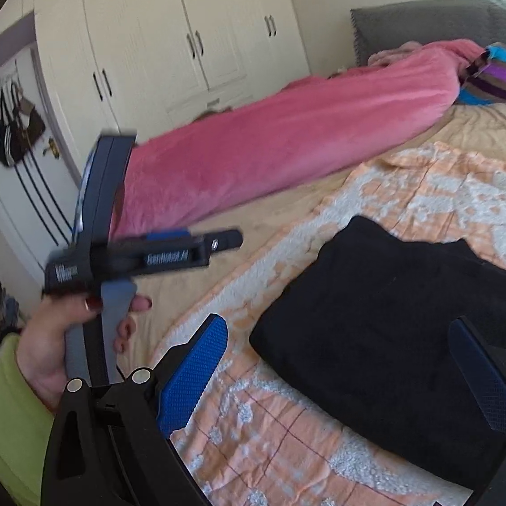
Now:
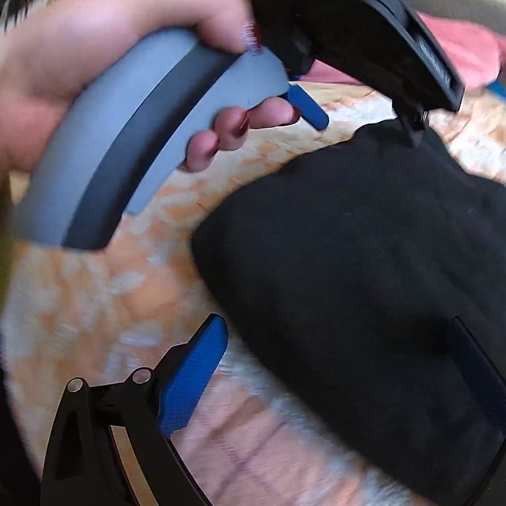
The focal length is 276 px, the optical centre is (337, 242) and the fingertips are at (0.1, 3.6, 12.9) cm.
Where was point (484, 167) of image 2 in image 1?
[436, 217]
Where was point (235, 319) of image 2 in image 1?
[281, 372]
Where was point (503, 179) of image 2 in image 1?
[452, 221]
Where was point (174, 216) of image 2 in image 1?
[238, 326]
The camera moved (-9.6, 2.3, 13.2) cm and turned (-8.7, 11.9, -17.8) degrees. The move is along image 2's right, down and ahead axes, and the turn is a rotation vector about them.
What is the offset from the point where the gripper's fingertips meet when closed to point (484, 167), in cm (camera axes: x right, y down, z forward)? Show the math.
Same point in image 1: (436, 217)
Lens distortion: too large to triangulate
Depth ≈ 28.6 cm
Right of the camera ≈ 17.4 cm
Down from the camera ≈ -8.9 cm
Offset = (right, down, depth) - fingertips = (17.4, -8.9, 28.6) - (0.1, 3.6, 12.9) = (17.3, -12.5, 15.7) cm
Would the fingertips close on that exact spot? no
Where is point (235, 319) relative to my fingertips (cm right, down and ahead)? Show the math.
Same point in image 1: (281, 372)
Lens distortion: too large to triangulate
Depth ≈ 11.1 cm
Right of the camera ≈ -4.4 cm
Down from the camera ≈ 3.3 cm
Offset = (right, down, depth) - fingertips = (-4.4, 3.3, 11.1) - (0.1, 3.6, 12.9) = (-4.5, -0.3, -1.8) cm
Would the fingertips close on that exact spot? maybe
